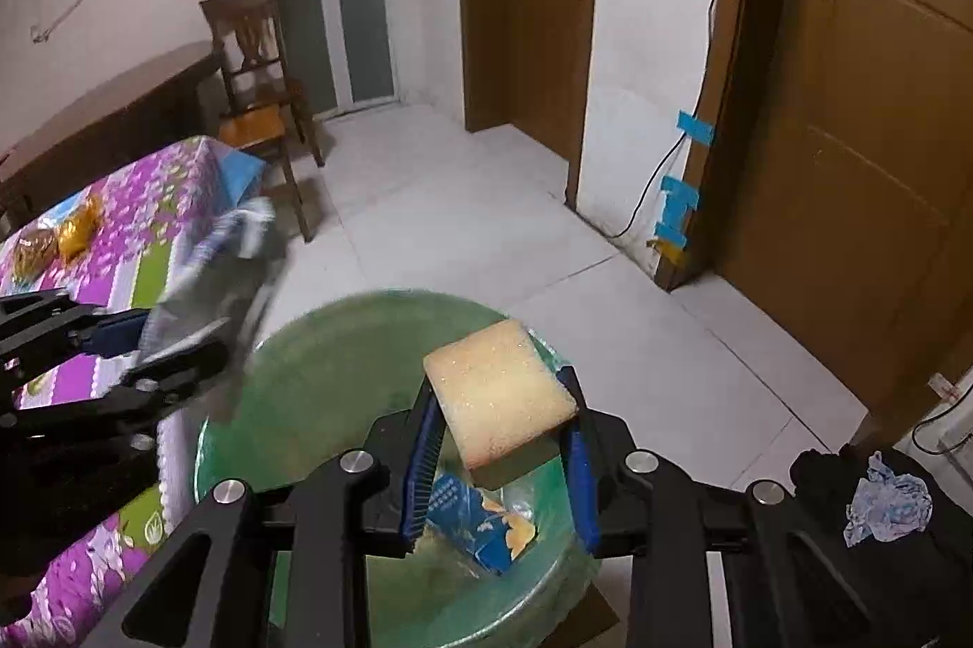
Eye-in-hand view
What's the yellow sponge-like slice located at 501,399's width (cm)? Roughly 2.7 centimetres
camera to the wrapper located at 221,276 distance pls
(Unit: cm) Roughly 14.9 centimetres
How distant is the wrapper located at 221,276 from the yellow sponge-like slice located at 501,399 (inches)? Roughly 5.1 inches
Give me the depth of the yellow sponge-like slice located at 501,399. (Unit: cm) Roughly 9.5 centimetres
